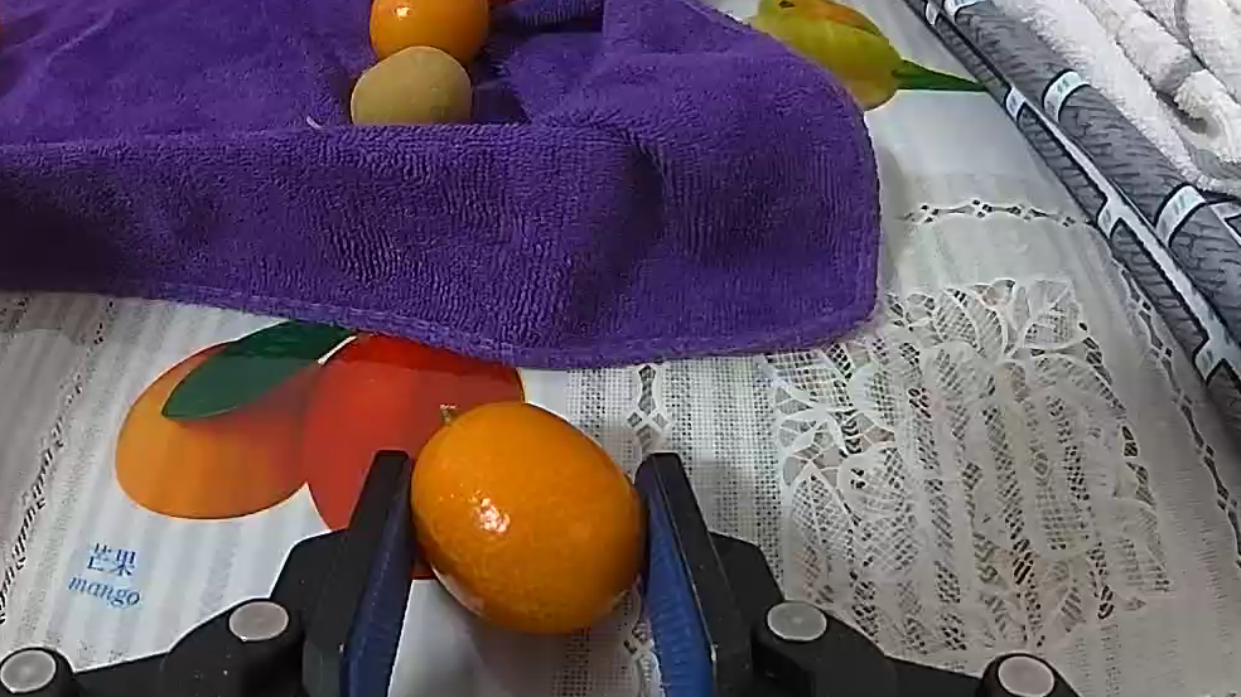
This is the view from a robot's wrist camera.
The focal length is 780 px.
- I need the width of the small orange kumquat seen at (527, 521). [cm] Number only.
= 3.5
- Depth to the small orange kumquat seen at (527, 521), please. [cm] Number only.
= 9.7
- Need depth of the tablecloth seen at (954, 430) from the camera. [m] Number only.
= 0.128
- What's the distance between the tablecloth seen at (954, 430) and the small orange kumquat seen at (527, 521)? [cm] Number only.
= 8.5
